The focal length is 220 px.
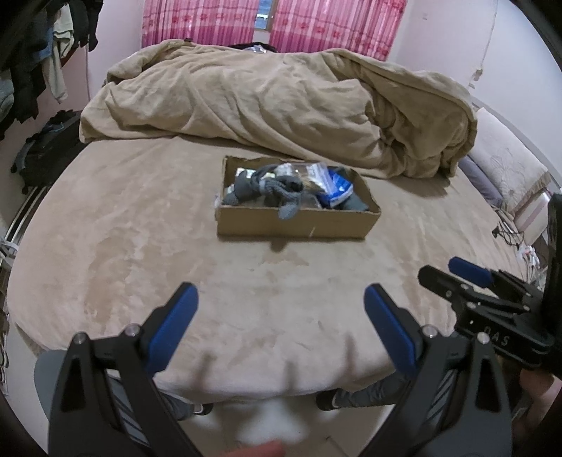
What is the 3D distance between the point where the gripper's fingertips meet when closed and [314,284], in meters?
0.180

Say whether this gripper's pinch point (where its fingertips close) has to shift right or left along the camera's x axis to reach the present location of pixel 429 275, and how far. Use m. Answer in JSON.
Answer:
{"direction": "right", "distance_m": 0.123}

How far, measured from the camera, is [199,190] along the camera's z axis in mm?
369

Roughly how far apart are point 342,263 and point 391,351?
25.8cm

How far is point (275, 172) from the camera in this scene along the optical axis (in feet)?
1.151

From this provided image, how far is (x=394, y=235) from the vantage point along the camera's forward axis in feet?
1.325

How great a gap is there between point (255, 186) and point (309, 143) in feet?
0.800

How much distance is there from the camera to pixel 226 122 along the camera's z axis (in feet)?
1.451

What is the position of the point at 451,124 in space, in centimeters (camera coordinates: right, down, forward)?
(43.5, -25.9, 36.7)

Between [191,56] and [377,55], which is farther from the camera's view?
[377,55]

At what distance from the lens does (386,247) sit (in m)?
0.375

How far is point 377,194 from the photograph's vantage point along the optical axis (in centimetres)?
49.3

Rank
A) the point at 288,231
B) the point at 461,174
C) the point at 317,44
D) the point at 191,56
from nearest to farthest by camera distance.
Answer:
the point at 288,231, the point at 191,56, the point at 461,174, the point at 317,44

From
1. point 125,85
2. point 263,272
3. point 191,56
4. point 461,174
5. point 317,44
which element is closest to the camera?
point 263,272

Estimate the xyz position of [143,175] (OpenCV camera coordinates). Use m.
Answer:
(-0.274, -0.105, 0.366)

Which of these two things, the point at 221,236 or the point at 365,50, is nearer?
the point at 221,236

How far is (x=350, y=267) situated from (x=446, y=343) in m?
0.274

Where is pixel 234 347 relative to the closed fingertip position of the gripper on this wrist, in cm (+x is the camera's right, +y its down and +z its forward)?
(-5.4, 10.9, 9.5)

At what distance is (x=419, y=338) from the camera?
0.064 metres

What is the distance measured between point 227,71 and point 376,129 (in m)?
0.404

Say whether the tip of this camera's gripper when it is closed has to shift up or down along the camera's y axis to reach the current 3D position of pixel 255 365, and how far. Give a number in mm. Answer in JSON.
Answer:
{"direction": "down", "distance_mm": 129}

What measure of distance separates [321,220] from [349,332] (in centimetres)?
16.6

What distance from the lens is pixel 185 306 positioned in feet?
0.331

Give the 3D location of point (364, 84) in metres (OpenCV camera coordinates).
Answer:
(0.234, -0.391, 0.463)

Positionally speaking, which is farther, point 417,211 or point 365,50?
point 365,50

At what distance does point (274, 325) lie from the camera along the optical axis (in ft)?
0.827

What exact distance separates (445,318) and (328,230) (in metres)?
0.304
